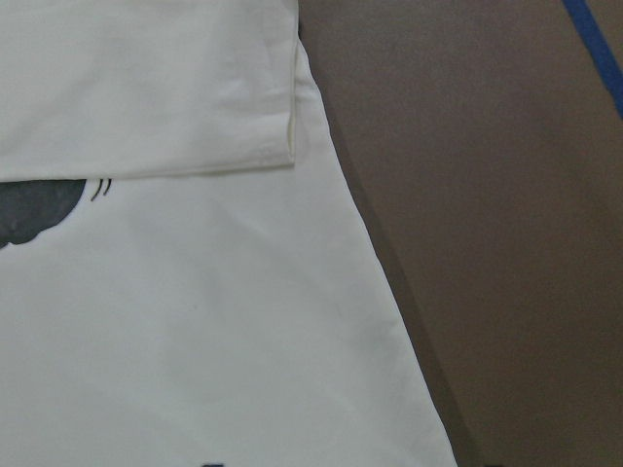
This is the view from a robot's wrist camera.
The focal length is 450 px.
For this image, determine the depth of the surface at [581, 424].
20.8 centimeters
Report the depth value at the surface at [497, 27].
24.7 centimeters
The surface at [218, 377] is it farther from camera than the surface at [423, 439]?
Yes
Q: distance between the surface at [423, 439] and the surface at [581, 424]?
7.3 centimeters
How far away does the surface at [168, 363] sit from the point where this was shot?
26.9 centimeters
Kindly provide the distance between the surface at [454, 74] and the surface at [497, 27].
3.4 centimeters
